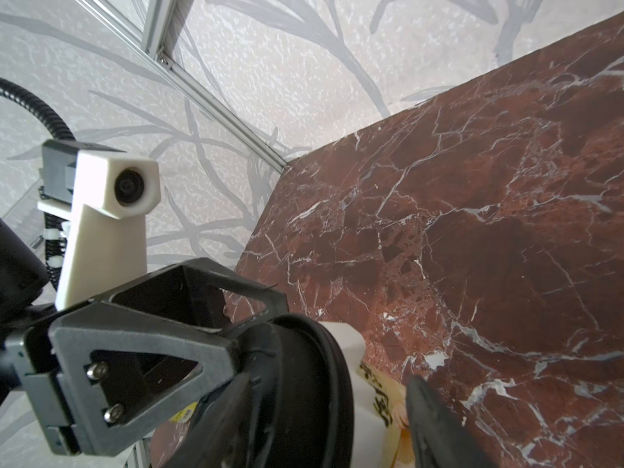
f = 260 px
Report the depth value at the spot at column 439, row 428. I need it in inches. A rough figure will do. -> 3
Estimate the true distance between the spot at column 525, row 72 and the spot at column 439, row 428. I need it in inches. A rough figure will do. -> 16
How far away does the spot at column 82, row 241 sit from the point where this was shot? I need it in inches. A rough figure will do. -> 6
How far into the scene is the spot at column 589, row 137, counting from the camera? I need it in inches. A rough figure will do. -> 9
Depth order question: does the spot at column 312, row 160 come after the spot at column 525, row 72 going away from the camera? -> Yep
